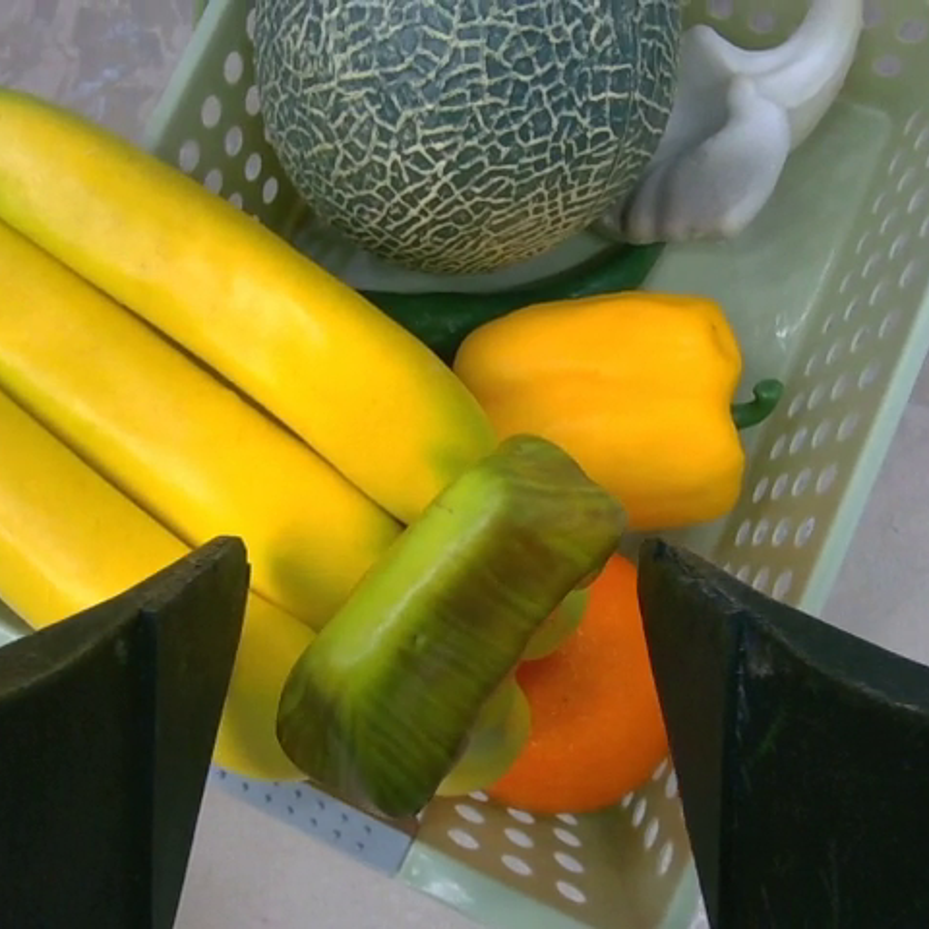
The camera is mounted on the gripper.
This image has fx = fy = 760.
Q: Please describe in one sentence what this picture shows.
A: The picture shows two dark gripper fingers above a pale green plastic basket that holds a bunch of bananas, a netted melon, a yellow bell pepper, a long green pepper, a white object and a round orange item.
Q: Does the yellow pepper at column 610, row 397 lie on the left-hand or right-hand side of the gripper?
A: right
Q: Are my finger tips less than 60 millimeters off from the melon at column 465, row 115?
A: no
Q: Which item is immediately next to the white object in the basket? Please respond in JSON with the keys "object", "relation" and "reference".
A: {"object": "melon", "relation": "next to", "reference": "white object"}
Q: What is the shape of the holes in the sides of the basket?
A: Oval, with rounded edges.
